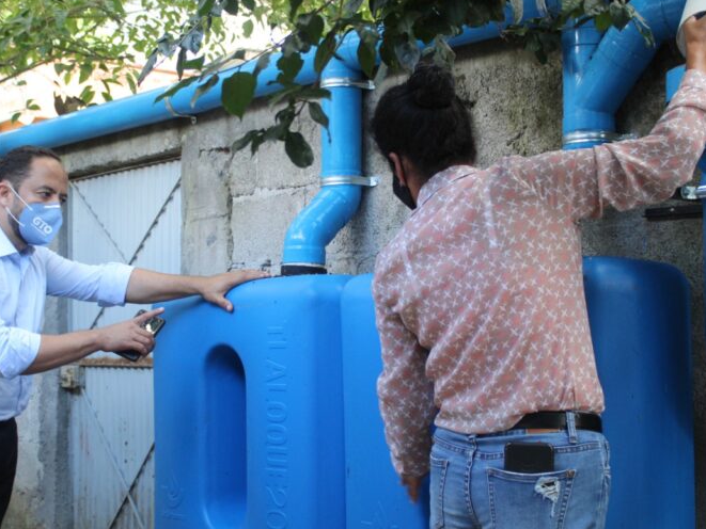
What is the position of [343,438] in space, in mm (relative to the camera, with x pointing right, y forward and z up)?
(-27, 2973, -483)

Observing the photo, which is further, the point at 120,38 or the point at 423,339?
the point at 120,38

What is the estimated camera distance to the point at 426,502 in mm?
2619

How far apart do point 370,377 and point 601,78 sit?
95cm

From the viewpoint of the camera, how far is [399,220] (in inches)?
133

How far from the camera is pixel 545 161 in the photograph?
2139 millimetres

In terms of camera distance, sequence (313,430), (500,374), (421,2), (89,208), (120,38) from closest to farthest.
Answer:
(500,374) < (421,2) < (313,430) < (89,208) < (120,38)

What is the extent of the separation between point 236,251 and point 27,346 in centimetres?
100

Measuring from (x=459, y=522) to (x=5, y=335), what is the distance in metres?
1.70

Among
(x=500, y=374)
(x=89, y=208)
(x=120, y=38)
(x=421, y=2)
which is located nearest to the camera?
(x=500, y=374)

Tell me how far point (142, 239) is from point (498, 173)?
2765mm

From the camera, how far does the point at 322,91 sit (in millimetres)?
2444

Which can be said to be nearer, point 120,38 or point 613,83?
point 613,83

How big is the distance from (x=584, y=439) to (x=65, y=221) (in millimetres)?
3548

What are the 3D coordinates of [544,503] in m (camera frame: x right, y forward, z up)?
(0.36, 2.03, -0.45)

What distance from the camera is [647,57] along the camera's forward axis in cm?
266

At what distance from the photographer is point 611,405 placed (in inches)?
94.2

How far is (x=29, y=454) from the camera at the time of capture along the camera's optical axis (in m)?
5.06

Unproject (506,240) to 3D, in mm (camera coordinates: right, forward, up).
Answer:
(301, 2125, 47)

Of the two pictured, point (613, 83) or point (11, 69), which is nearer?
point (613, 83)

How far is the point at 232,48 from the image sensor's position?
328 inches

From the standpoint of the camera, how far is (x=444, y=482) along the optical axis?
7.25 ft

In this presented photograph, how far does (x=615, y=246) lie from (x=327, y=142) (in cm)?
105
